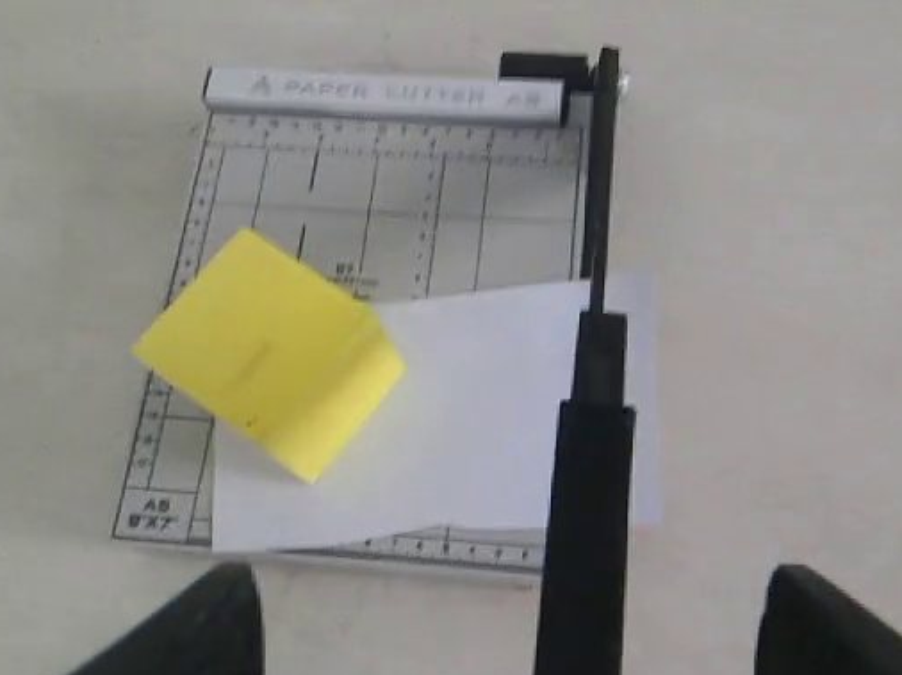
> Must the end effector translate rightward to align with the paper at (266,342)? True or false?
false
> After going 40 cm forward, am I still short of the paper at (266,342)? True or false?
false
